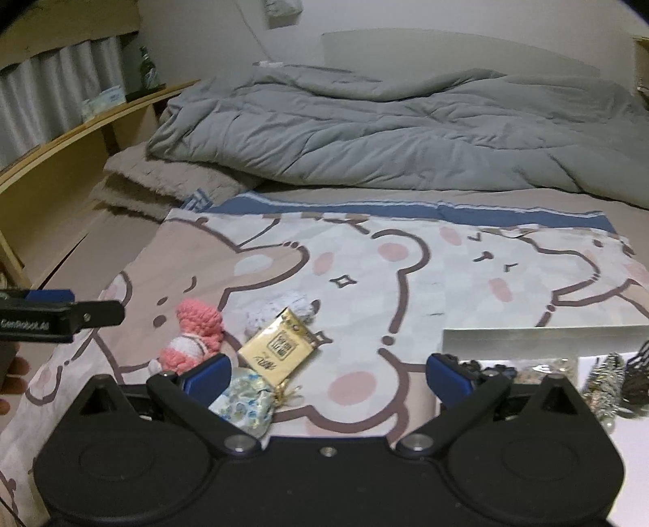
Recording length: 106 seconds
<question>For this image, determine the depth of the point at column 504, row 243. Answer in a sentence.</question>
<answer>From where the picture was taken, the point at column 504, row 243 is about 43.5 cm away.</answer>
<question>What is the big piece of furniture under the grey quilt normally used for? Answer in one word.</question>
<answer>Sleeping</answer>
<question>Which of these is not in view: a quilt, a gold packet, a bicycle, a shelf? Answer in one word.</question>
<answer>Bicycle</answer>
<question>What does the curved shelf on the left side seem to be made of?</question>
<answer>Light-coloured wood</answer>
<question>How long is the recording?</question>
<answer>106 seconds</answer>
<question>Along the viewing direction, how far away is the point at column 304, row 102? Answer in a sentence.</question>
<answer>The distance between the lens and the point at column 304, row 102 is 74.8 cm.</answer>
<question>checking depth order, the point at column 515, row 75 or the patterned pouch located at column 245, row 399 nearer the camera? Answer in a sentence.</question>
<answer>Of the point at column 515, row 75 and the patterned pouch located at column 245, row 399, the shallower in depth is the patterned pouch located at column 245, row 399.</answer>
